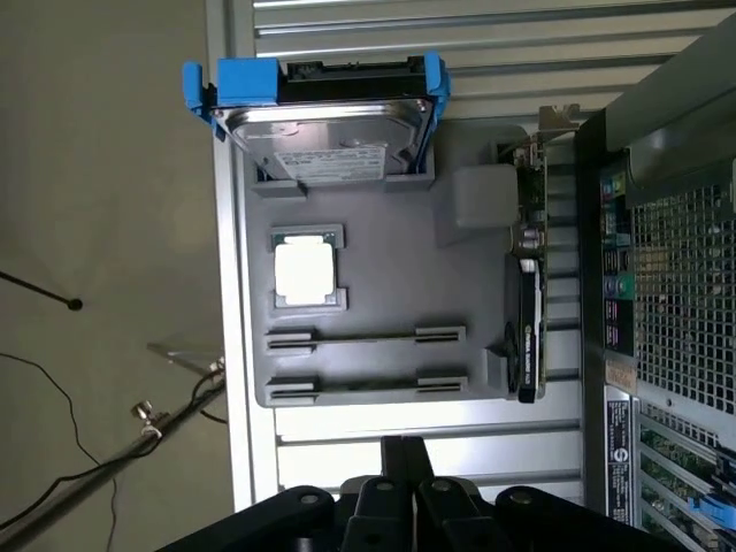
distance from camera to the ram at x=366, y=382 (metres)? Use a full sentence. The distance from the camera to the ram at x=366, y=382 is 0.343 metres.
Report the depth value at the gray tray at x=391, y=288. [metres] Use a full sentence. The camera sees the gray tray at x=391, y=288 at a depth of 0.343 metres.
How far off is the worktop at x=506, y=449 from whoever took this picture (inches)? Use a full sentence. From the viewpoint of this photo, the worktop at x=506, y=449 is 13.9 inches away.
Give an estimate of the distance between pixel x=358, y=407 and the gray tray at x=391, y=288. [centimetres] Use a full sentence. Measured in 3D, the distance from pixel x=358, y=407 to the gray tray at x=391, y=288 is 9.8 centimetres.
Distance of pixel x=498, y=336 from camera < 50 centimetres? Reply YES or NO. YES.
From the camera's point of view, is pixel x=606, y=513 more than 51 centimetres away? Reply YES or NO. NO.
